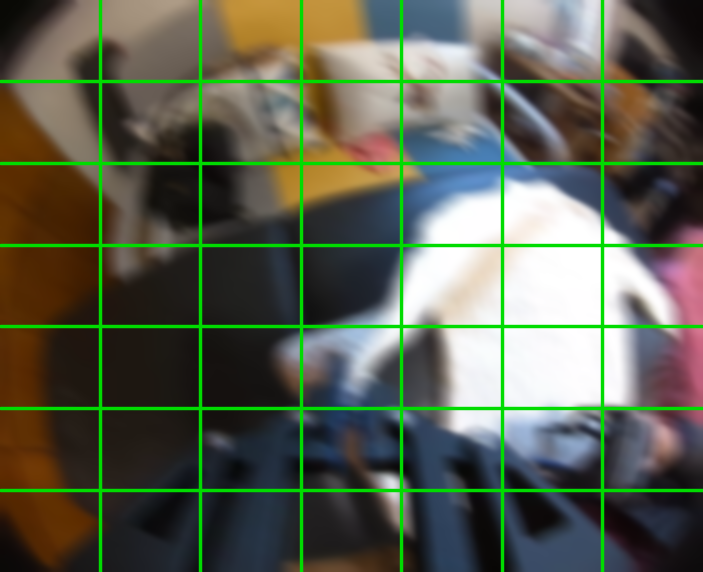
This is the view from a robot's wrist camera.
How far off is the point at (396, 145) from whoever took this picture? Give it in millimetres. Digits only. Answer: 647
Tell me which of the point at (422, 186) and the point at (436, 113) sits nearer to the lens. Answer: point at (422, 186)
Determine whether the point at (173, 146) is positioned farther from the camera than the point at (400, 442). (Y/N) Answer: Y
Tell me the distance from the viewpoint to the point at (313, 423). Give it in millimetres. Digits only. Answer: 73
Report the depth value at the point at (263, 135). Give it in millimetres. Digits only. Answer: 573
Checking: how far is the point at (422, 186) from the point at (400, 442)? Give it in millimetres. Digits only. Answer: 368
